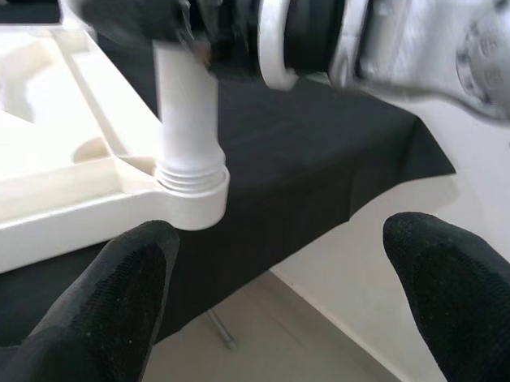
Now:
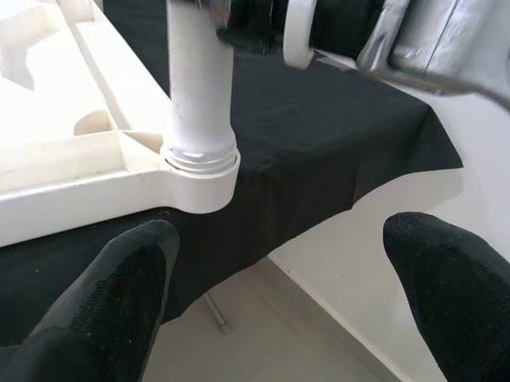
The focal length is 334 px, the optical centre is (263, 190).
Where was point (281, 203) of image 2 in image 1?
[277, 218]
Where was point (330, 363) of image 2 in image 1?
[338, 376]
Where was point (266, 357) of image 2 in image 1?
[274, 372]
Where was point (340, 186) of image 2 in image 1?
[335, 198]
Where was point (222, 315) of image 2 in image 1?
[228, 331]
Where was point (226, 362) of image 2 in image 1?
[235, 379]
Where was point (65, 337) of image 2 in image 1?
on the gripper
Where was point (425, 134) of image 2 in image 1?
[415, 144]
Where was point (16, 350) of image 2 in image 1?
on the gripper
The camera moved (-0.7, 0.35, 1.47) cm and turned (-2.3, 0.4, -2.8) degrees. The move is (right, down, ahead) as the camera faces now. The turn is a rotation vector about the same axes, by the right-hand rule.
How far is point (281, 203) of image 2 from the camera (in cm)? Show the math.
In image 1: (277, 218)
Lens distortion: small
With the camera's turn undone = (277, 218) rotated by (2.3, -0.4, 2.8) degrees = (274, 205)
Parallax in x = 274 - 281 = -7 px, too small to triangulate
Depth ~ 35.2 cm
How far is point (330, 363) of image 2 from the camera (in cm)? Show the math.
In image 1: (338, 376)
Lens distortion: small
With the camera's turn undone = (338, 376) rotated by (2.3, -0.4, 2.8) degrees = (325, 362)
Parallax in x = 325 - 330 = -5 px, too small to triangulate
Depth ~ 88.9 cm
